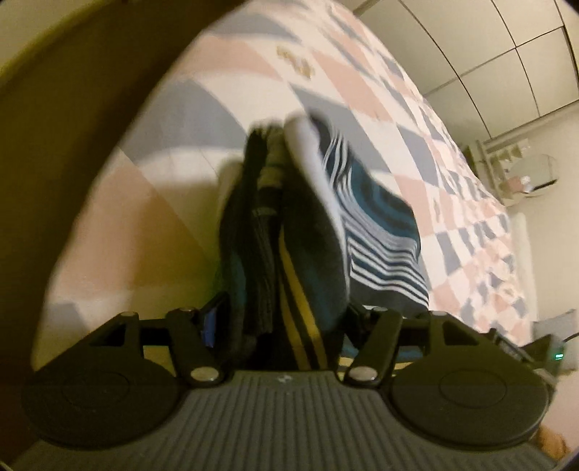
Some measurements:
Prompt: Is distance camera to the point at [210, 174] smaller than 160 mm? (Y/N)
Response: N

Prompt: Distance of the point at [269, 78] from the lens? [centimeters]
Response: about 31.0 cm

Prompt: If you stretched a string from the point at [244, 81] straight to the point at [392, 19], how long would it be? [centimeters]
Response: about 167.0 cm

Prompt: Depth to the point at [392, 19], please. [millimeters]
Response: about 1216 mm

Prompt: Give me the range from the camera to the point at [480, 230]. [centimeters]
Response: about 103.4 cm

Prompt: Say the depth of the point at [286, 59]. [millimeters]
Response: about 347 mm

